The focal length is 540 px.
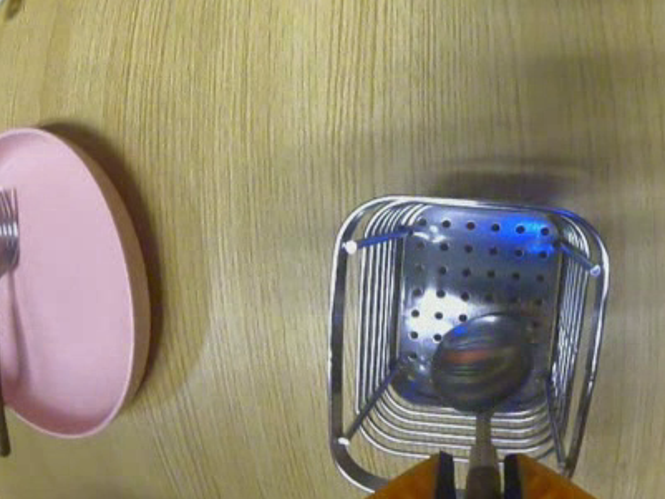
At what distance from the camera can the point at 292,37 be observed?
25.8cm

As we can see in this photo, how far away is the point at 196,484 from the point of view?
316 millimetres

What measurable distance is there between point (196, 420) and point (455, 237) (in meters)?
0.200

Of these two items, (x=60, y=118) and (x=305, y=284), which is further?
(x=60, y=118)

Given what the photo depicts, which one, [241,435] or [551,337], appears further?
[241,435]

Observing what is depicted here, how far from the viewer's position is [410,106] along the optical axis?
0.788 ft

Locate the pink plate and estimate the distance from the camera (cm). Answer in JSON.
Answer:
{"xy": [60, 290], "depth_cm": 32.0}

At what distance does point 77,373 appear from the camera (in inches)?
12.81

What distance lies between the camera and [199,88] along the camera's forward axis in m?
0.279

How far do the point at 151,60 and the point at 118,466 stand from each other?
0.302 meters

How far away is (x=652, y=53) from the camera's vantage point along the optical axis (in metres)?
0.198

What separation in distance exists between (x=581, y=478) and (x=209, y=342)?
21.2cm

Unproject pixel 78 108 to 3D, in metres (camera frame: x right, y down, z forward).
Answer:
(-0.168, -0.098, 0.311)

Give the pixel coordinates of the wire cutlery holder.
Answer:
(478, 254)

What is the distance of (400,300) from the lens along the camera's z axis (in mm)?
234

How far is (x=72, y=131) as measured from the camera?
31.4cm

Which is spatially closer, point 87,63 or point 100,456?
point 87,63

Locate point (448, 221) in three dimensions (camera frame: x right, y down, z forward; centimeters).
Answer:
(4.8, -1.3, 22.1)

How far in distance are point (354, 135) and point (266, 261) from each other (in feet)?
0.272
